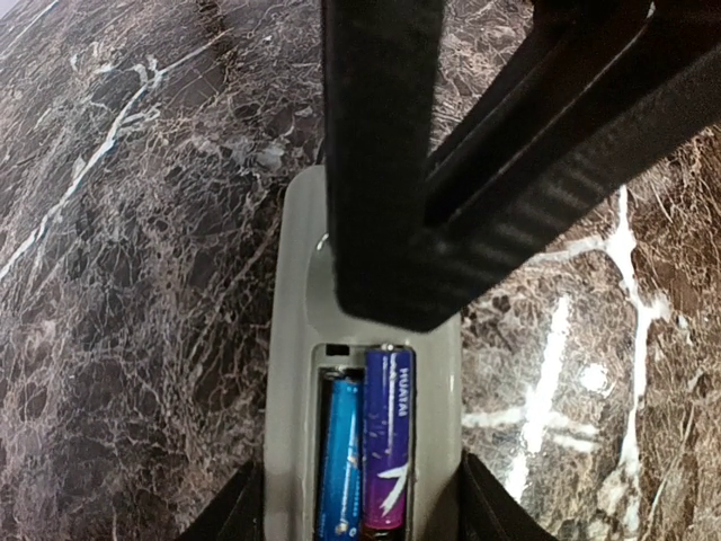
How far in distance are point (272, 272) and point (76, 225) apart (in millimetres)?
92

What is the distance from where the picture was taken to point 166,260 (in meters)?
0.123

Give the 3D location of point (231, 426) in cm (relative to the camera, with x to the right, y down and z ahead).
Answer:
(-3.5, 4.5, 10.3)

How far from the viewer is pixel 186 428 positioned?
103mm

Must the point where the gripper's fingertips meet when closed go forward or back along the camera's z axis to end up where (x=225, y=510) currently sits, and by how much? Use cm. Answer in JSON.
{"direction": "back", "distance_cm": 2.6}

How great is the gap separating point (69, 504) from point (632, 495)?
0.189 meters

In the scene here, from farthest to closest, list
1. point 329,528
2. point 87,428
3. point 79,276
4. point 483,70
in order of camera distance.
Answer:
1. point 483,70
2. point 79,276
3. point 87,428
4. point 329,528

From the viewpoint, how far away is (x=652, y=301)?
4.28 inches

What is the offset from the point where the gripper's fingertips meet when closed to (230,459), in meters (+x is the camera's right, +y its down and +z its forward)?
(-0.037, 0.000, 0.007)

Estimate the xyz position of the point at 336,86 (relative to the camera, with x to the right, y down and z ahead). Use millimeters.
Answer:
(-1, -19, 36)

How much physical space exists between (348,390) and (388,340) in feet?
0.049

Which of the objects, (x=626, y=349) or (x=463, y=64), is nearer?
(x=626, y=349)

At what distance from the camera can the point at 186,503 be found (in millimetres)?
95

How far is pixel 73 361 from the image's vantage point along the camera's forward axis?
111 millimetres

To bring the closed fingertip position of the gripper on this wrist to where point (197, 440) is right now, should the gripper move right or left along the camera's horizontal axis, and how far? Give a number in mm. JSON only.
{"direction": "left", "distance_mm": 48}

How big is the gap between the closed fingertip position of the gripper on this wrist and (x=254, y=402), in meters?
0.037

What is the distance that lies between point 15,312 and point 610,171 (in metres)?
0.192

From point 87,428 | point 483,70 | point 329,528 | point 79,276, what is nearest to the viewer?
point 329,528

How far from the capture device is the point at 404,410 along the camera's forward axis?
0.262 ft

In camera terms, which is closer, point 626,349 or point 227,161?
point 626,349

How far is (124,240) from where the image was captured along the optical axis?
127 millimetres

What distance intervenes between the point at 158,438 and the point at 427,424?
81mm

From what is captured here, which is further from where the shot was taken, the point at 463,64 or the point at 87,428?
the point at 463,64

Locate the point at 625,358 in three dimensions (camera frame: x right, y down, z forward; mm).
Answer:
(90, 29, 103)

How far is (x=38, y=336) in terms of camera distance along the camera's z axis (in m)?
0.115

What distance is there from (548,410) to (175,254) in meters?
0.130

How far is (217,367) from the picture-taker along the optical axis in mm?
110
